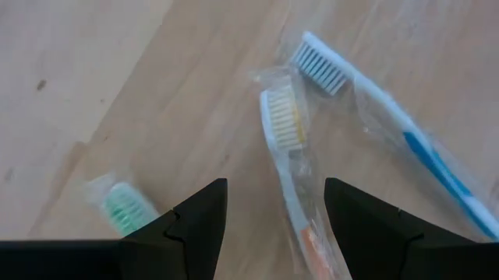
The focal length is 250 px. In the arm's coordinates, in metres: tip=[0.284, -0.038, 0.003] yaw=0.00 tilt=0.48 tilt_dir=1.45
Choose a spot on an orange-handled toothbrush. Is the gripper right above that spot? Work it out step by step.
Orange-handled toothbrush: at (290, 168)
Spot straight below the gripper: (272, 185)
Offset right in the picture ~ 0.009 m
Offset up in the picture ~ 0.008 m
Picture right, in the arm's axes = (cos(yaw), sin(yaw)) = (cos(0.00), sin(0.00)) = (1.000, 0.000)
Picture up, in the arm's axes = (-sin(yaw), cos(yaw)) = (0.000, 1.000)
Move = offset right * picture right + offset up * picture up = 0.009 * (1.000, 0.000) + 0.008 * (0.000, 1.000) = (0.009, 0.008) m
Goal = tip + move = (0.284, -0.038) + (0.009, 0.008) = (0.293, -0.030) m
Distance to move = sqrt(0.009**2 + 0.008**2) = 0.012 m
Lined up (within 0.02 m)? 0.012 < 0.02, so yes
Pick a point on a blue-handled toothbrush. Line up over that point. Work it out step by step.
Blue-handled toothbrush: at (424, 152)
Spot straight below the gripper: (272, 185)
Offset right in the picture ~ 0.069 m
Offset up in the picture ~ 0.015 m
Picture right, in the arm's axes = (cos(yaw), sin(yaw)) = (cos(0.00), sin(0.00)) = (1.000, 0.000)
Picture up, in the arm's axes = (-sin(yaw), cos(yaw)) = (0.000, 1.000)
Move = offset right * picture right + offset up * picture up = 0.069 * (1.000, 0.000) + 0.015 * (0.000, 1.000) = (0.069, 0.015) m
Goal = tip + move = (0.284, -0.038) + (0.069, 0.015) = (0.353, -0.023) m
Distance to move = sqrt(0.069**2 + 0.015**2) = 0.071 m
Lined up already (within 0.02 m)? 0.071 >= 0.02, so no
